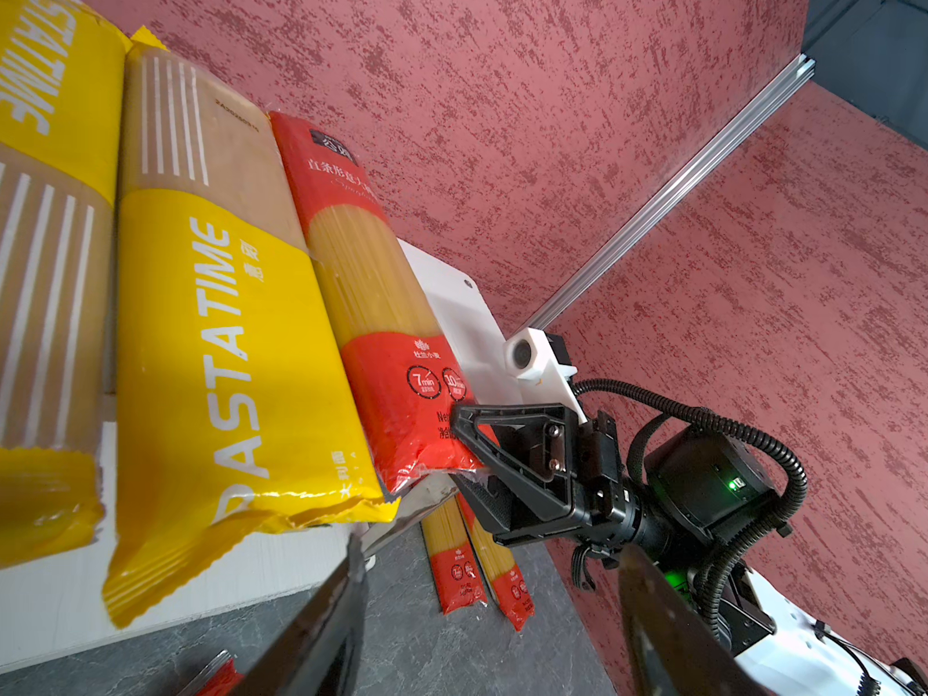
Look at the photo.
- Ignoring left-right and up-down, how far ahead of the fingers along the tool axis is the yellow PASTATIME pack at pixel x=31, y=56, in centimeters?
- 13cm
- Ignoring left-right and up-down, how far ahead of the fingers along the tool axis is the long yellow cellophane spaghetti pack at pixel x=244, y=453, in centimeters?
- 4cm
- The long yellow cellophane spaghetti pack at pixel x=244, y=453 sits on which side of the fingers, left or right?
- Left
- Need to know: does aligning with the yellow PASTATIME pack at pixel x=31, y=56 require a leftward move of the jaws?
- Yes
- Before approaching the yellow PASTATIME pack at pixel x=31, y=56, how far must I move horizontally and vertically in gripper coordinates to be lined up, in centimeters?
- Left: 18cm, up: 11cm
